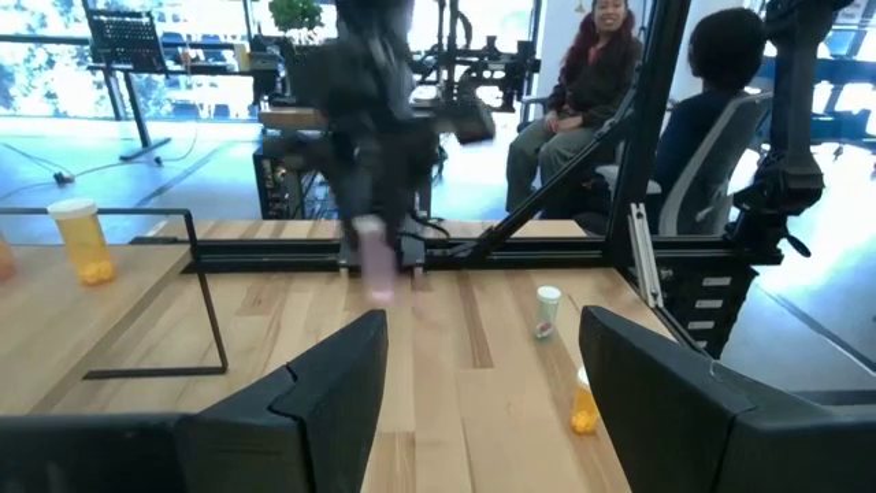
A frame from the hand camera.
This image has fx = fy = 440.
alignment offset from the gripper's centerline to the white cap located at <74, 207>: Left by 27 cm, down by 2 cm.
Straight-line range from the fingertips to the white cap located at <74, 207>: 34 cm.
